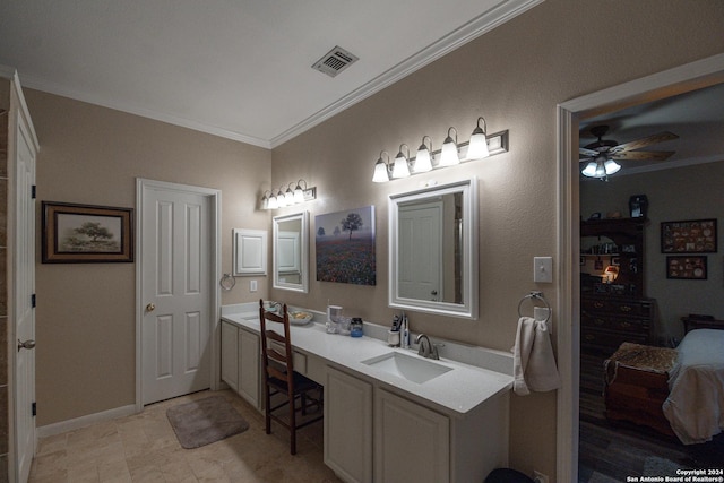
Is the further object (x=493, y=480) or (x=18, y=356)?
(x=18, y=356)

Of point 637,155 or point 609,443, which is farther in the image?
point 637,155

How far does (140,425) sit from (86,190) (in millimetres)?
2009

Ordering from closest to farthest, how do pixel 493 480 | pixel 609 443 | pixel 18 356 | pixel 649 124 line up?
pixel 493 480 < pixel 18 356 < pixel 609 443 < pixel 649 124

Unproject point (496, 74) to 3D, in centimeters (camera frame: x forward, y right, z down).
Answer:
(178, 76, -95)

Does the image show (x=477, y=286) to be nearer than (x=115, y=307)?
Yes

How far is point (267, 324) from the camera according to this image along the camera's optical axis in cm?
303

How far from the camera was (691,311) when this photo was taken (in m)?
3.95

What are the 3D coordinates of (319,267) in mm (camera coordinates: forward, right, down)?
(2967, -399, 245)

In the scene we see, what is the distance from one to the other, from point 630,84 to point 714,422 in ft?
8.02

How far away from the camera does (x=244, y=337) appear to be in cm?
285

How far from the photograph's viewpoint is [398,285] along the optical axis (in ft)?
7.43

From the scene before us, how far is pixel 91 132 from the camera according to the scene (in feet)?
8.75

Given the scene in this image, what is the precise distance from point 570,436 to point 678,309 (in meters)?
4.00

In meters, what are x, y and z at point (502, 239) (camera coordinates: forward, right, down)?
(1.74, 0.78, -0.01)

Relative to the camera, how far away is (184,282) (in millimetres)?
3168

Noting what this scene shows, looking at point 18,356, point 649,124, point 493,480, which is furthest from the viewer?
point 649,124

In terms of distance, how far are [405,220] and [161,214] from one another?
7.87 ft

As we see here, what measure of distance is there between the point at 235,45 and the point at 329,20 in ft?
2.20

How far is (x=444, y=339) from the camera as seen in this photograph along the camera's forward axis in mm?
1978

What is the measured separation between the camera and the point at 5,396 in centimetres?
154

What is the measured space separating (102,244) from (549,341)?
132 inches

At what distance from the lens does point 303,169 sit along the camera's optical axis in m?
3.24
